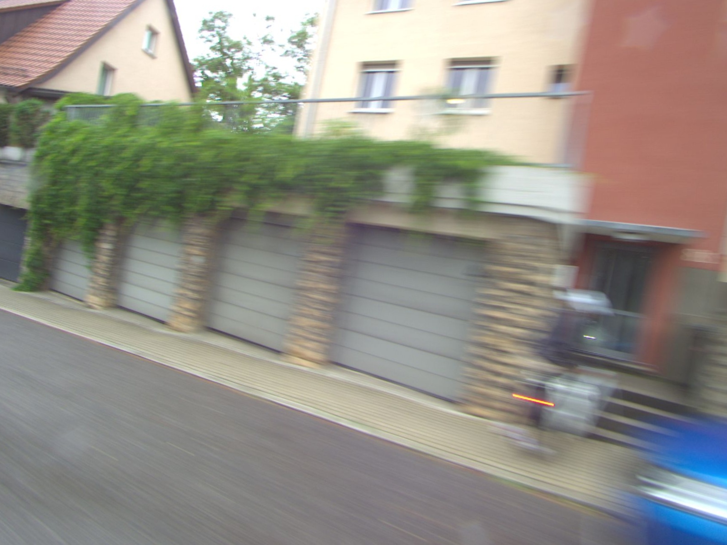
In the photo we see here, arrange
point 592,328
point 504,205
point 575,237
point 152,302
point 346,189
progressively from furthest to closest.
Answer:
1. point 152,302
2. point 592,328
3. point 575,237
4. point 346,189
5. point 504,205

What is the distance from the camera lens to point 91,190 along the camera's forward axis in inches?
379

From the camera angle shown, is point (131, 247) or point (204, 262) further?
point (131, 247)

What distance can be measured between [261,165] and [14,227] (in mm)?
9817

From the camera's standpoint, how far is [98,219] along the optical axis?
9742 millimetres

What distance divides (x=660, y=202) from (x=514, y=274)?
15.5ft

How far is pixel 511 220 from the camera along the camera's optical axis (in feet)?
18.5

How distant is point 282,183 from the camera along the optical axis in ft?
23.1

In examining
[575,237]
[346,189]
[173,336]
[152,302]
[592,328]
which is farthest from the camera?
[152,302]

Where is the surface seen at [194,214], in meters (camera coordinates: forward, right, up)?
(8.44, -3.20, 1.05)

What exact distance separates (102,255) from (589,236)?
10223mm

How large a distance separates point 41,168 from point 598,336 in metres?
12.9

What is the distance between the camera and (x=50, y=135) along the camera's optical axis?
1056cm

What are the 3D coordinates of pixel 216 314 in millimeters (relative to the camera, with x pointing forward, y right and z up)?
(8436, -2800, -770)

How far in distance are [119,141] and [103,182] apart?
0.97m

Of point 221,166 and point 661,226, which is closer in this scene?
point 221,166

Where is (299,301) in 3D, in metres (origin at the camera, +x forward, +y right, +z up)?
(7.07, -1.02, -0.45)

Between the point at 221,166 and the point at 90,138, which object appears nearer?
the point at 221,166

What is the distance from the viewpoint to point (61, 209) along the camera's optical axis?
10.4 metres

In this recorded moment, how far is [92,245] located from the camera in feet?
32.5

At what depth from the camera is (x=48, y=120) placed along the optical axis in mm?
11787

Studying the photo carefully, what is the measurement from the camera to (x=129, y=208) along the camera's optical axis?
926 centimetres

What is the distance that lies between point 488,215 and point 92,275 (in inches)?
346
